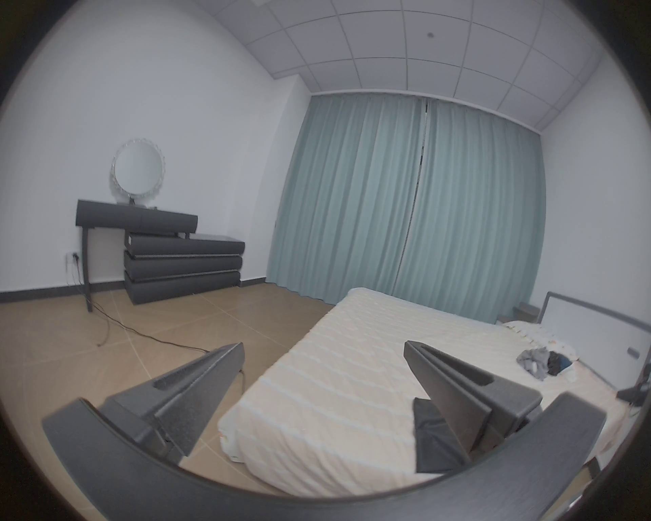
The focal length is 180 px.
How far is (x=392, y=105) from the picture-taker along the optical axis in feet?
5.554

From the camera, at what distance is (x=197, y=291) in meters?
1.470

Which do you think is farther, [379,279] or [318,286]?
[318,286]

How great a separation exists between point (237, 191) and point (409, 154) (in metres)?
2.105

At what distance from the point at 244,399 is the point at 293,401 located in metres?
0.108

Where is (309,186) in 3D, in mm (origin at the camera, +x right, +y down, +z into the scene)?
(-209, -959, 2146)

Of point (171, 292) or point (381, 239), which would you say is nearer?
point (171, 292)

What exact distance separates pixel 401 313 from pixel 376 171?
1542 millimetres

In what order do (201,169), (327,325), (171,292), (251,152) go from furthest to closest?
1. (251,152)
2. (201,169)
3. (171,292)
4. (327,325)

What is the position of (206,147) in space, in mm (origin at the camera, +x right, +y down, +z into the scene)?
(-1269, -1216, 1443)

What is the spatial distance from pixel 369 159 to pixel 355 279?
140.6 centimetres

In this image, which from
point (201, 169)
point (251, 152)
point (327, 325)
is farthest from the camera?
point (251, 152)

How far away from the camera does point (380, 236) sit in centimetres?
182.9

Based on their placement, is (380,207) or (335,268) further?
(335,268)

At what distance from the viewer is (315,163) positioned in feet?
6.907

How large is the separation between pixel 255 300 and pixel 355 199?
1580 mm

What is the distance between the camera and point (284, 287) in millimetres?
2396

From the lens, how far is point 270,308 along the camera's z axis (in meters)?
1.701

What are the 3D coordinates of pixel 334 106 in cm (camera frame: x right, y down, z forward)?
(13.4, -218.7, 197.9)

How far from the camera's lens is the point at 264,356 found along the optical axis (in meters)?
1.007

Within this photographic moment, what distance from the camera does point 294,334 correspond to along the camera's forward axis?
4.423 ft

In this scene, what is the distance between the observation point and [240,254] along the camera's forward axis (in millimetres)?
1977

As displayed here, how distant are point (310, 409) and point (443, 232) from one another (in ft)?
6.232
